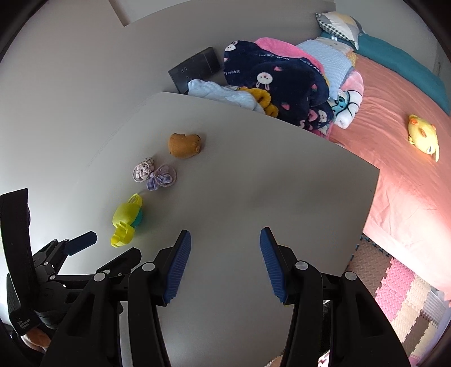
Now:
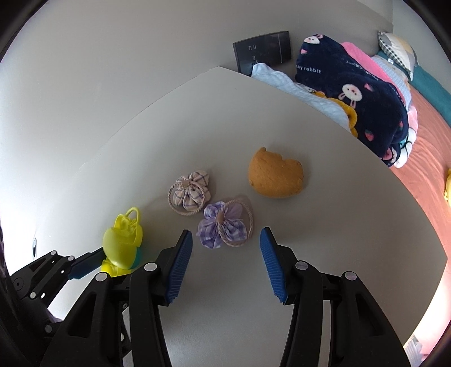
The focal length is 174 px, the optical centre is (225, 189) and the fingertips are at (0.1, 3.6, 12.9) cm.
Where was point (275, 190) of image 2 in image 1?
[181, 152]
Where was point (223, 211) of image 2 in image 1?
[158, 171]
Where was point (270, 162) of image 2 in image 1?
[176, 138]
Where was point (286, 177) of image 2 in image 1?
[185, 143]
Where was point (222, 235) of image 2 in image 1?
[157, 181]
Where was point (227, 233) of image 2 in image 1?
[160, 180]
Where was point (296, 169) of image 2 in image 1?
[192, 138]
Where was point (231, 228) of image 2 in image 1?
[162, 177]
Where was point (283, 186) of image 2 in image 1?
[184, 148]
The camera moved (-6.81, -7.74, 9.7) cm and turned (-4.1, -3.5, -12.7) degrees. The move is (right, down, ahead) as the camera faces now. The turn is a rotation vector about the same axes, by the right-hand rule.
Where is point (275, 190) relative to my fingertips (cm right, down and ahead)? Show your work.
Match in image 1: (181, 152)
Lens distortion: small
With the camera's turn undone = (181, 152) rotated by (4.1, 3.5, 12.7) degrees = (202, 132)
Parallax in x = 202 − 275 = -73 px
Pixels from centre = 202 − 225 = -23 px
Depth = (focal length × move right − pixels from centre × move ahead) / parallax = (174 × (-6.81) − (-23) × 9.7) / (-73) = (-1184.94 − (-223.1)) / (-73) = -961.84 / (-73) = 13.2 cm
Right of the camera = (x − centre x) × depth / focal length = (275 − 225) × 13.2 / 174 = 3.8 cm
Down from the camera = (y − centre y) × depth / focal length = (190 − 189) × 13.2 / 174 = 0.1 cm
Offset = (right, down, depth) − fingertips = (3.8, 0.1, 13.2) − (0.1, 3.6, 12.9) = (3.7, -3.5, 0.3) cm
Is that point where the fingertips would close? no
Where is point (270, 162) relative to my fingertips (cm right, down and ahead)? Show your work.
Match in image 1: (176, 138)
Lens distortion: too large to triangulate
Depth ≈ 12.3 cm
Right of the camera ≈ 3.3 cm
Down from the camera ≈ -2.0 cm
Offset = (right, down, depth) − fingertips = (3.3, -2.0, 12.3) − (0.1, 3.6, 12.9) = (3.2, -5.6, -0.6) cm
Is that point where the fingertips would close? no
